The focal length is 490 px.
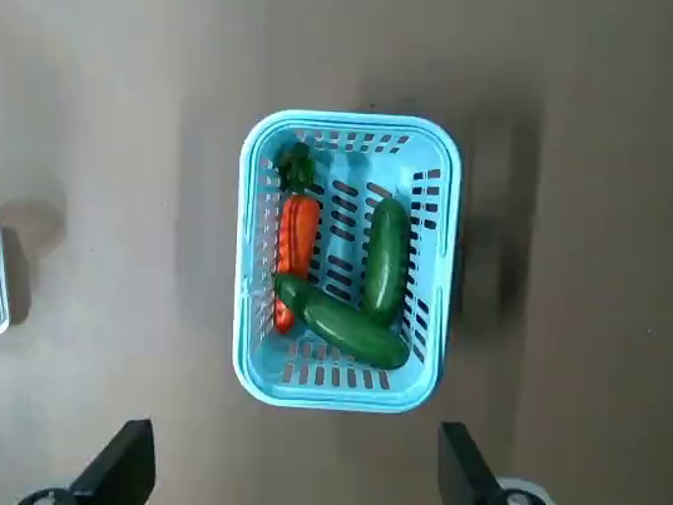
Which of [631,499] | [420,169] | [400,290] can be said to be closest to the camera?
[420,169]

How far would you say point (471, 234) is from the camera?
59.6 cm

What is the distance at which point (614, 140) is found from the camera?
0.585m

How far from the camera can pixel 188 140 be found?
57.9 centimetres

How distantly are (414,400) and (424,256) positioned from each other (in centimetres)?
14.5

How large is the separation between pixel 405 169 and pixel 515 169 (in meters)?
0.135

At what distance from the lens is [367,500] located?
63.6 cm

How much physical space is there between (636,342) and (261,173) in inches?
20.11

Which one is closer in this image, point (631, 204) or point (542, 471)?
point (631, 204)

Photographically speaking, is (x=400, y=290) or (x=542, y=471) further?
(x=542, y=471)

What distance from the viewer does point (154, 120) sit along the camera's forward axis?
22.68 inches

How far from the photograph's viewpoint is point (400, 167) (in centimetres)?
57.5

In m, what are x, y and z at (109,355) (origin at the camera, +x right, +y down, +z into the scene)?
(-0.290, 0.131, 0.610)

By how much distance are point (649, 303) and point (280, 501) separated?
0.537 metres

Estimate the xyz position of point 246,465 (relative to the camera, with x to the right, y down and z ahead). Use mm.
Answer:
(-118, 279, 629)

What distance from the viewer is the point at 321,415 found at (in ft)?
2.040

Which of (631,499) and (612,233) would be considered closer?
(612,233)

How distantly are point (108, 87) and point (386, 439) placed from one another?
0.556 metres

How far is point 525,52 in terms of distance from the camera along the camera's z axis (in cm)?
57.1

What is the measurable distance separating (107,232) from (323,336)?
30.1 cm

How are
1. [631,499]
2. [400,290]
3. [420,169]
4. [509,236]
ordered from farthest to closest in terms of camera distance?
[631,499], [509,236], [400,290], [420,169]

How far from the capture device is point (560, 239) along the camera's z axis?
59.8 cm

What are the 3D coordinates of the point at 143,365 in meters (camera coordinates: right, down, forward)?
(-0.247, 0.144, 0.612)
